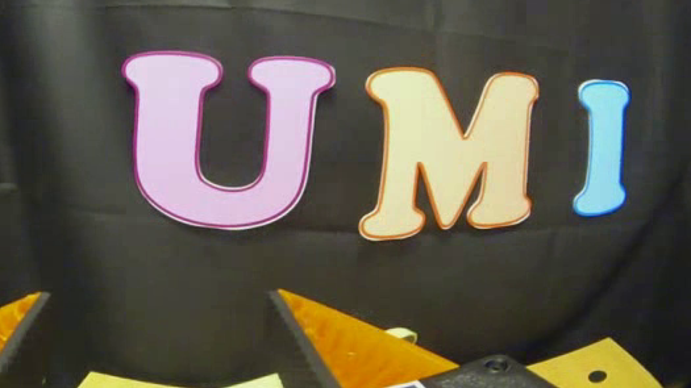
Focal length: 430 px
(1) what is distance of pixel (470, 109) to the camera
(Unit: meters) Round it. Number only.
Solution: 0.64
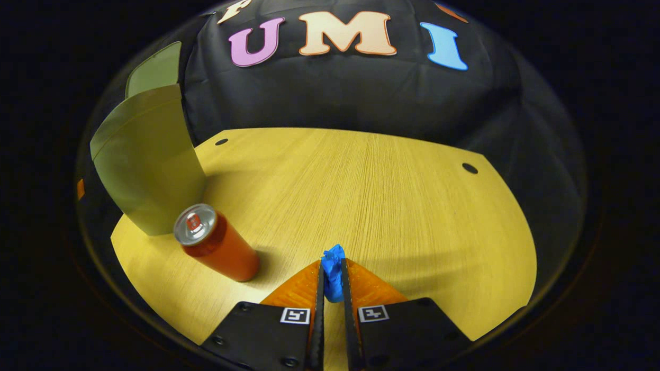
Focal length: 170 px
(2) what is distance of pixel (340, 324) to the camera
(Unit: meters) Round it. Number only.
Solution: 0.12
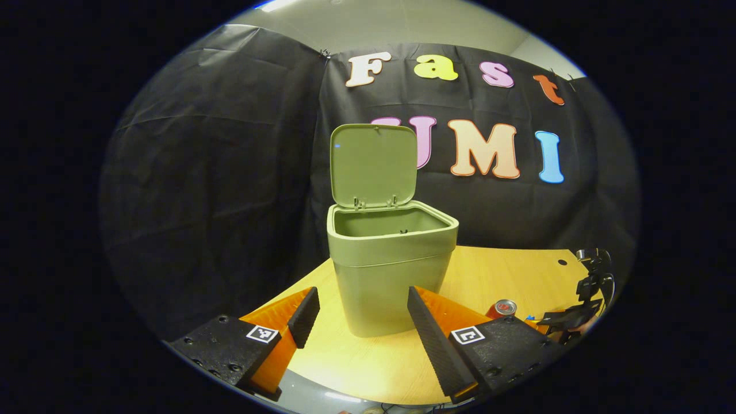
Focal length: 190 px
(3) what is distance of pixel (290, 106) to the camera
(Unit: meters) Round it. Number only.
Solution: 0.67
